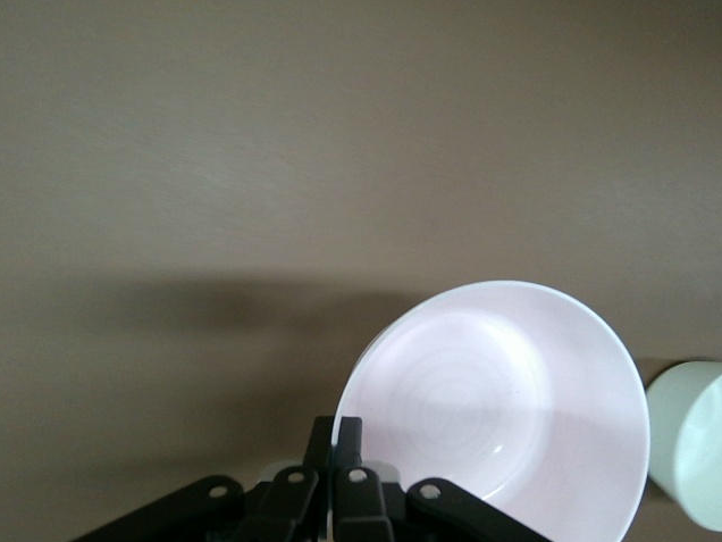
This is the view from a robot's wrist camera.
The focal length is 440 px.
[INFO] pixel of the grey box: No grey box visible
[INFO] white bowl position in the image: 497,408
